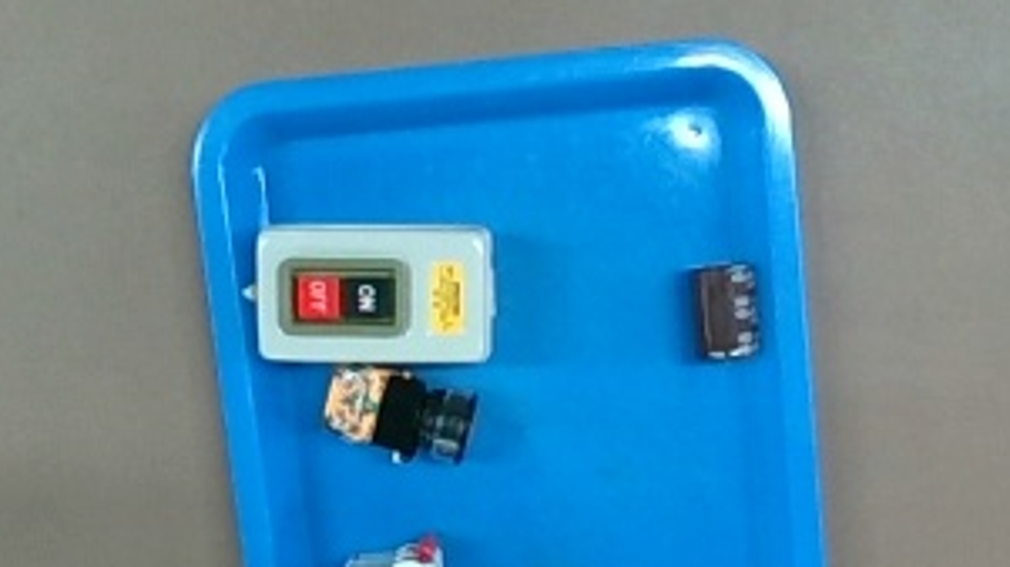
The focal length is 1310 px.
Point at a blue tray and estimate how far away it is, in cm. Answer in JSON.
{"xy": [632, 504], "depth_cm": 62.0}
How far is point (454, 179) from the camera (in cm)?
59.7
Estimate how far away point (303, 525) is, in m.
0.608
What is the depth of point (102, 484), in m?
0.613
